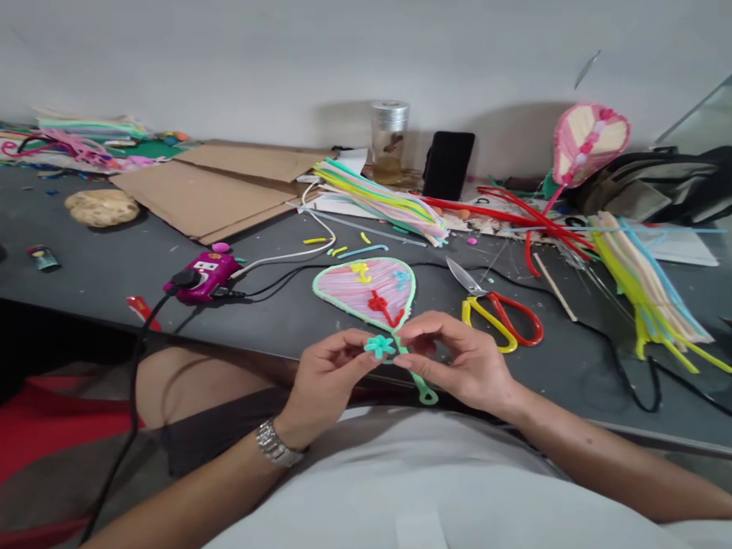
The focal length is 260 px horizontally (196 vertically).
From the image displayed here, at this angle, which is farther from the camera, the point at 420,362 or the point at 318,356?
the point at 318,356

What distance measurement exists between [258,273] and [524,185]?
568mm

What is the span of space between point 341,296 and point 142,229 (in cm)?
42.9

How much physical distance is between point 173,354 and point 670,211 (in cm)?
91.7

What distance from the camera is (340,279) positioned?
16.17 inches

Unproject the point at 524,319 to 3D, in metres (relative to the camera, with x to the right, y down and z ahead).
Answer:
(0.225, 0.084, 0.365)

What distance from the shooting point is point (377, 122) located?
0.488 meters

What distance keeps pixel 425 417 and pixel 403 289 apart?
8.18 inches

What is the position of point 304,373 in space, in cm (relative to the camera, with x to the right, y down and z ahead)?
(-5.7, 12.3, 24.9)

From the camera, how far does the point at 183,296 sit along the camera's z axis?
37.4 centimetres

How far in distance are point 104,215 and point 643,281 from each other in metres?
0.894

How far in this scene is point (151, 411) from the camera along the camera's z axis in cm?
34.6

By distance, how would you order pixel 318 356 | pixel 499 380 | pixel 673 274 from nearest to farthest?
pixel 499 380
pixel 318 356
pixel 673 274

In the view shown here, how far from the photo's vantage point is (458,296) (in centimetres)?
39.6

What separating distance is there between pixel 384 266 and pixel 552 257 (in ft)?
1.009

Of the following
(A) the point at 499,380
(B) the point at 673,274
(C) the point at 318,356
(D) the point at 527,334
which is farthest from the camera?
(B) the point at 673,274

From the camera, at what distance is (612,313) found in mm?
381

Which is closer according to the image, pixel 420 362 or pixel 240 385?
pixel 420 362

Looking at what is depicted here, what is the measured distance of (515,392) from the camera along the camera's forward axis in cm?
22.0

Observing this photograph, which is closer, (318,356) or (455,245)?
(318,356)

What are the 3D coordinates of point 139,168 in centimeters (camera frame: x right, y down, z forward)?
(-49.4, -30.6, 59.5)

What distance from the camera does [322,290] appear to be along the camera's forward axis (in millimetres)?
398

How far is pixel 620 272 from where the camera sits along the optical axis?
404 millimetres
